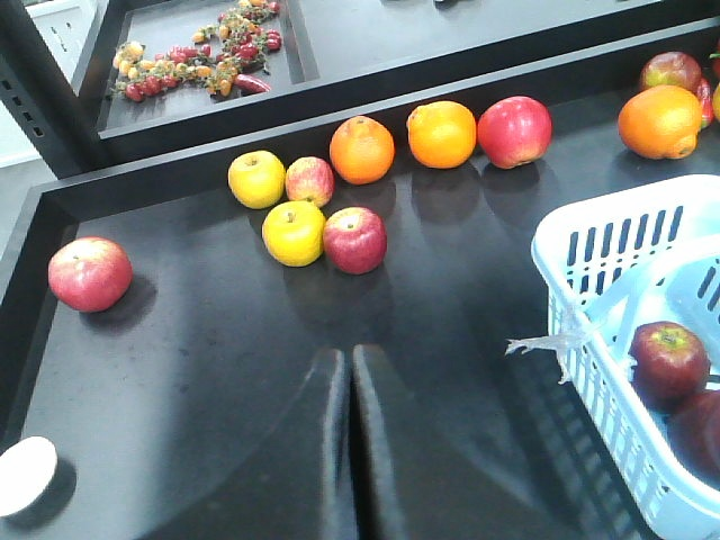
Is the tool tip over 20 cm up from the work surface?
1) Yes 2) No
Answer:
1
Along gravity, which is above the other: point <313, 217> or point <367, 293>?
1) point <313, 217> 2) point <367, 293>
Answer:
1
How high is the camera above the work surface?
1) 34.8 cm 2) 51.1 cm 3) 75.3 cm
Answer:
2
